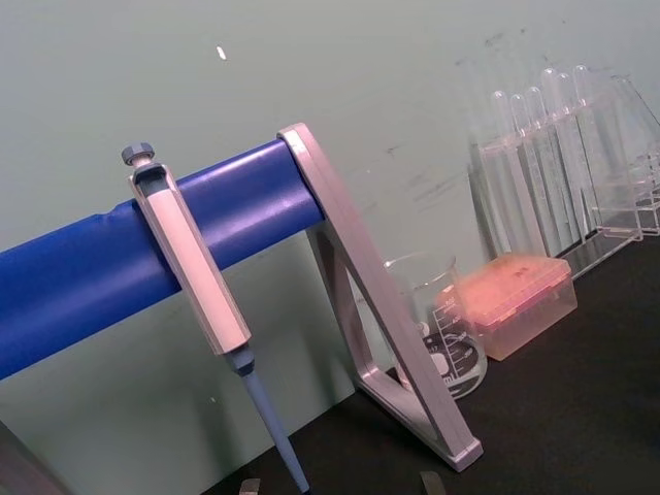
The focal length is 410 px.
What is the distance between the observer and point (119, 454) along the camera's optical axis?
1.245ft

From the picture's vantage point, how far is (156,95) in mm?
382

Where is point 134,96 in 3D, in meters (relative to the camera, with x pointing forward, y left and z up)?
(0.375, 0.183, 0.135)

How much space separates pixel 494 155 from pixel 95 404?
0.527 m

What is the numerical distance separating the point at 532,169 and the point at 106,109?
1.630ft

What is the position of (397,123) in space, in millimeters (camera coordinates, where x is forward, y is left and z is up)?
(484, -78, 141)

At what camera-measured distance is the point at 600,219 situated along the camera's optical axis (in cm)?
56.1

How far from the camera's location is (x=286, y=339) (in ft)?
1.454

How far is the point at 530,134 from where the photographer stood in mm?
531

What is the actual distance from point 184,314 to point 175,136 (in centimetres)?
17.1

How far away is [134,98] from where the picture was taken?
375 millimetres

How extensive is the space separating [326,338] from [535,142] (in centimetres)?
37.0

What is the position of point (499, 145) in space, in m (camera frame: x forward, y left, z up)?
(0.529, -0.219, 0.125)

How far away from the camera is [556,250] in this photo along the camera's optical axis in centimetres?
54.7

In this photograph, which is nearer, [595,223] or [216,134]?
[216,134]

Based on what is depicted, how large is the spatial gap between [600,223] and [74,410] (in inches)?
26.01

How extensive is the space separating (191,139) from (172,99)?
0.041m

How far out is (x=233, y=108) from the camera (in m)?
0.410

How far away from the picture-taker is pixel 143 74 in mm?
376
